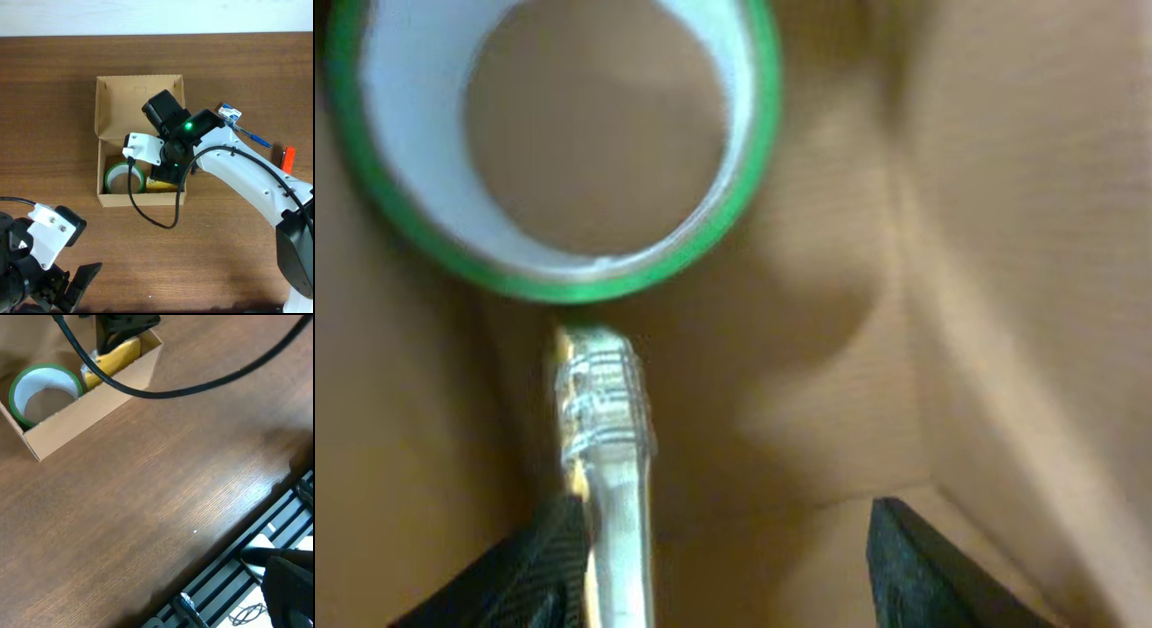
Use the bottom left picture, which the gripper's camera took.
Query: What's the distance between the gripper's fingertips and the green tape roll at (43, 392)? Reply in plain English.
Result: Distance from the fingertips to the green tape roll at (43, 392): 35.9 centimeters.
